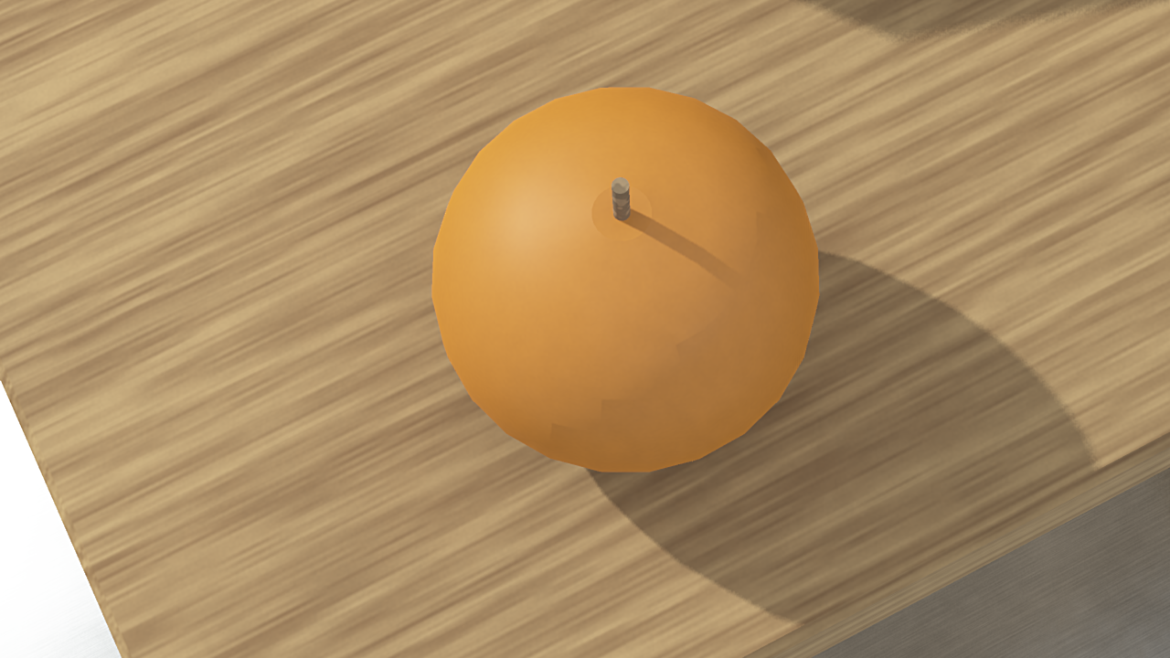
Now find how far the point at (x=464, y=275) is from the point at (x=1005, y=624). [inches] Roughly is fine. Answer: 32 inches
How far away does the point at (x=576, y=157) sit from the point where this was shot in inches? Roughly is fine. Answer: 12 inches
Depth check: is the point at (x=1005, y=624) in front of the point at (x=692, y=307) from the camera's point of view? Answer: nope
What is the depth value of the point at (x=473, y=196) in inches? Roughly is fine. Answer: 12 inches
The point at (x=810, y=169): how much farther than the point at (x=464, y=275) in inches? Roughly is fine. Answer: 2 inches
